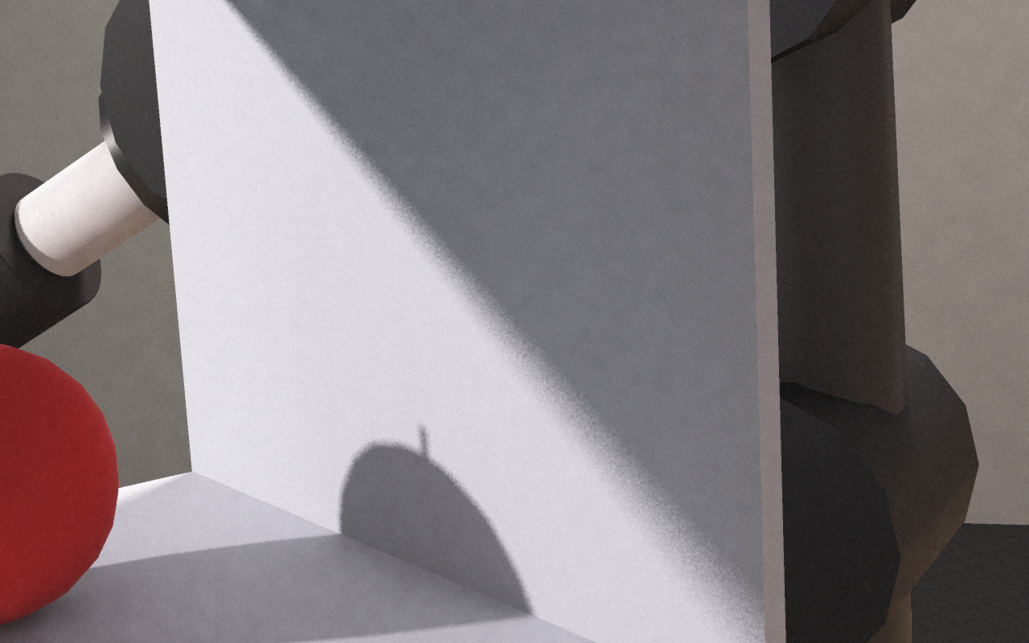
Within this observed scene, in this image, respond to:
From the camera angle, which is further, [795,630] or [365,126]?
[795,630]

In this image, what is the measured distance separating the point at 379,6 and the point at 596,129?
0.092m

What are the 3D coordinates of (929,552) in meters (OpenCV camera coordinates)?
(0.146, 0.081, 0.646)

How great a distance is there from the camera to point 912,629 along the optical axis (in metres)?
3.091

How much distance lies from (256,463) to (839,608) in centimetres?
19.9

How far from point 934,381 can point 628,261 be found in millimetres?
308

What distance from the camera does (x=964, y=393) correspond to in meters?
3.577

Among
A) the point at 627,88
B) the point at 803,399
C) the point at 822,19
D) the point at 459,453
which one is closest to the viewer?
the point at 627,88

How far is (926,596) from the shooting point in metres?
3.240

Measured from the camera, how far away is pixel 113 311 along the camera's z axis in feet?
13.157

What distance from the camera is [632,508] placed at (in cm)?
42.1

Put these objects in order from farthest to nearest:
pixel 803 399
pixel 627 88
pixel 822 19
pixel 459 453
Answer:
1. pixel 803 399
2. pixel 822 19
3. pixel 459 453
4. pixel 627 88

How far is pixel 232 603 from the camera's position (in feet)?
1.581

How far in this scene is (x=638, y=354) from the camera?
41.0 centimetres

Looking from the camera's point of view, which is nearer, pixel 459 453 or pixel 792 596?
pixel 459 453

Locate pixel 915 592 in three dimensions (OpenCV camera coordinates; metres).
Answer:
(0.713, 0.483, 3.263)

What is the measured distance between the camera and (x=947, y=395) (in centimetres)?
68.5

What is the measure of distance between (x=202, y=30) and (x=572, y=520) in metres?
0.207

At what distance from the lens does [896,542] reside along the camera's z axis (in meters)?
0.595

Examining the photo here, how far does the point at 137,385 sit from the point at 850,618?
11.655 ft

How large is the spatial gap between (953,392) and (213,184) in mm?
296

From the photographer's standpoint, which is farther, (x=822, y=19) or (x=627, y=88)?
(x=822, y=19)

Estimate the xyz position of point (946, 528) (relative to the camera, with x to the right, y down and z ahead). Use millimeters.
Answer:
(157, 75, 665)
